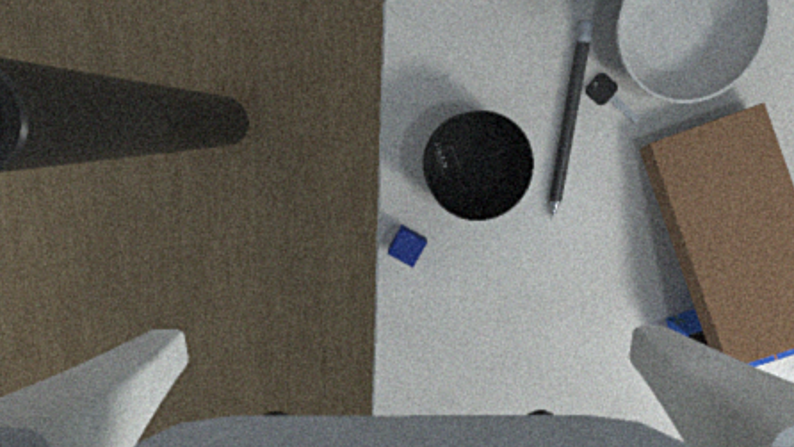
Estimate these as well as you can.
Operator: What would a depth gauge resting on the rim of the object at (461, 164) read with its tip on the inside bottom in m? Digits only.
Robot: 0.042
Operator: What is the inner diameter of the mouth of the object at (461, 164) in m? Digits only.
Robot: 0.076
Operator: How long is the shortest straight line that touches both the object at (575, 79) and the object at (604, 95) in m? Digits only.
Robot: 0.005
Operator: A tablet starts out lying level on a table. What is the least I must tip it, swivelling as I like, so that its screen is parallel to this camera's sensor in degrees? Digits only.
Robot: 10
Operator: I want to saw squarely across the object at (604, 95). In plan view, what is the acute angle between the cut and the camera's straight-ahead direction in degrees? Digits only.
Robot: 39
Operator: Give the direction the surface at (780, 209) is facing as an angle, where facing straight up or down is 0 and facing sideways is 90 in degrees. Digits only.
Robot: 15
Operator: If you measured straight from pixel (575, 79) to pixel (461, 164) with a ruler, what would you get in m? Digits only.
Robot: 0.105
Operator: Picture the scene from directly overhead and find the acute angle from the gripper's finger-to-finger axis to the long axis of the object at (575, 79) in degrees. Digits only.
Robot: 84
